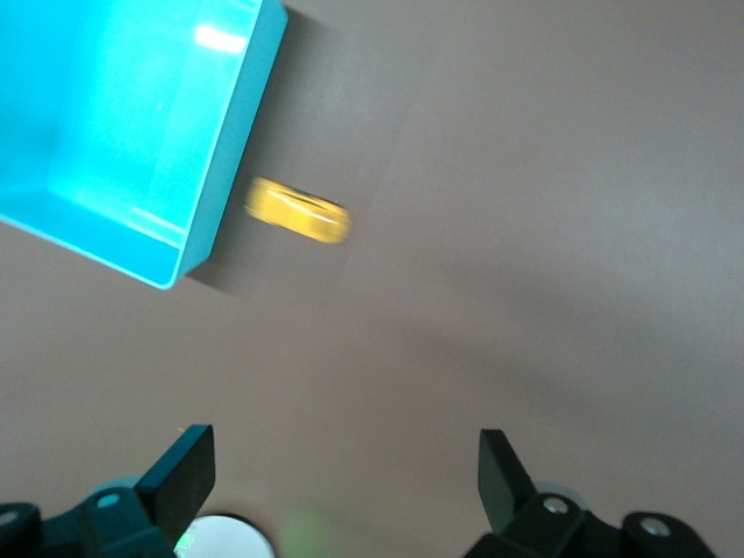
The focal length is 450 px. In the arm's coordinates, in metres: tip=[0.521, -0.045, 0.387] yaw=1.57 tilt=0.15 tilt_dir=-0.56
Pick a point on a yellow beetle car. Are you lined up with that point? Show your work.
Yellow beetle car: at (277, 204)
Spot straight below the gripper: (393, 265)
Error right in the image ≈ -0.135 m
Error up in the image ≈ 0.076 m
Image right, in the arm's axes = (cos(yaw), sin(yaw)) = (cos(1.57), sin(1.57)) = (0.001, 1.000)
Image up, in the arm's axes = (-sin(yaw), cos(yaw)) = (-1.000, 0.001)
Move = error right × image right + error up × image up = -0.135 × (0.001, 1.000) + 0.076 × (-1.000, 0.001) = (-0.076, -0.135) m
Goal = tip + move = (0.521, -0.045) + (-0.076, -0.135) = (0.445, -0.180) m
Distance to move = √((-0.076)² + (-0.135)²) = 0.155 m
Lined up (within 0.02 m)? 0.155 ≥ 0.02, so no
